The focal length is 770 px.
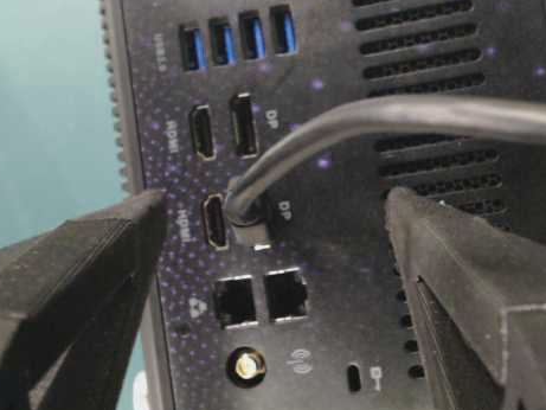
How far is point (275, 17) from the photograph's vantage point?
191 mm

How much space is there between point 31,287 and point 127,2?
114 mm

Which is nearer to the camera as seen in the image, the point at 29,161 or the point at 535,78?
the point at 535,78

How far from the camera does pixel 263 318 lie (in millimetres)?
189

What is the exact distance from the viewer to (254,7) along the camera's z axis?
0.190 m

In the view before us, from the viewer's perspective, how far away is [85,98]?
1.252 feet

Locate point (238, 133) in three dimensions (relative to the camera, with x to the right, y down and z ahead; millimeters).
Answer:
(-9, -18, 193)

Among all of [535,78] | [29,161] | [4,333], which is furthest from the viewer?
[29,161]

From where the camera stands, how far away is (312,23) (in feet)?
0.616

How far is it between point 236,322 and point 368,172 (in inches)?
1.95

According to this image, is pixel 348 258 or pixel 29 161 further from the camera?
pixel 29 161

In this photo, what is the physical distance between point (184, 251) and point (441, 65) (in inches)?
3.07

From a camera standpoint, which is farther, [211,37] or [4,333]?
[211,37]

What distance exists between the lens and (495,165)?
182 mm

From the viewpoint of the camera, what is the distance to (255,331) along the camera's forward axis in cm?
19.0

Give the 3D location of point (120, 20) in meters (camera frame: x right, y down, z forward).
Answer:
(-0.039, -0.047, 0.196)

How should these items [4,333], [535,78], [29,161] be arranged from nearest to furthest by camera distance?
[4,333] < [535,78] < [29,161]

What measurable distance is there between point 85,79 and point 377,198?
237 mm

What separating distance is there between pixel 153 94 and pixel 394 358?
0.289 ft

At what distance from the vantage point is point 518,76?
0.182 metres

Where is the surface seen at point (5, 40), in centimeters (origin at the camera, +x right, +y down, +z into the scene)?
(-13.9, -8.5, 40.0)

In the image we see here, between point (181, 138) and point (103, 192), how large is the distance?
7.75 inches

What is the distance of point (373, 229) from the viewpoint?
0.185 metres
